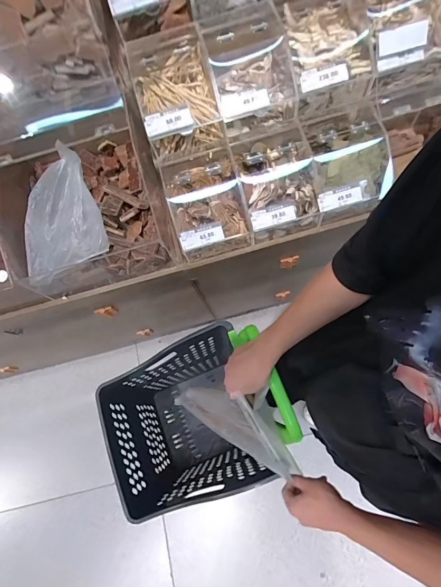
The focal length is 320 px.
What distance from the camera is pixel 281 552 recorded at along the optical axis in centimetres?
114.2

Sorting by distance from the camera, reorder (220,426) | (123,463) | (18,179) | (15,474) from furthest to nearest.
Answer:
1. (15,474)
2. (123,463)
3. (18,179)
4. (220,426)

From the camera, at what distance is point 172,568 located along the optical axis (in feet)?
3.831

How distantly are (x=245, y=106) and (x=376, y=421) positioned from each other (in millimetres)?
641

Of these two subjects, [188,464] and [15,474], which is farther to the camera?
[15,474]

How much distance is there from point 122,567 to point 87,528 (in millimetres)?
194

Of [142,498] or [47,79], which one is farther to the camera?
[142,498]

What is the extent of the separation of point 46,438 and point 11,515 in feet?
0.937

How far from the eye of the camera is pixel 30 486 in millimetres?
1274

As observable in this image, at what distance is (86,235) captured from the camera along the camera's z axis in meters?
0.689

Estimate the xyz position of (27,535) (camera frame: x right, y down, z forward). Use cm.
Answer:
(-74.9, 93.9, 122.6)

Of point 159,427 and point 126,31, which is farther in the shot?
point 159,427

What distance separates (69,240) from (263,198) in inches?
17.30

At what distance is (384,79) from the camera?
0.677m

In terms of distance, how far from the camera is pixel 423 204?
0.263m

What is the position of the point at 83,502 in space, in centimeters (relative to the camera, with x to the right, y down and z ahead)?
(-54.0, 82.8, 124.6)

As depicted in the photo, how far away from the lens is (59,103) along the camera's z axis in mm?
728

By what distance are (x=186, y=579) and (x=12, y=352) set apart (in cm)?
104.9

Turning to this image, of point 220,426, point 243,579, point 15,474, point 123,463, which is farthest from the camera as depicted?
point 15,474

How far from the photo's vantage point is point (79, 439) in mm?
1369

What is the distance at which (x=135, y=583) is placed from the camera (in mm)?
1161

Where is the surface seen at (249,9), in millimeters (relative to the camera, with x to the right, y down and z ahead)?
(64, -617, 686)

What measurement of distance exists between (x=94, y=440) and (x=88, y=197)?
1115 millimetres
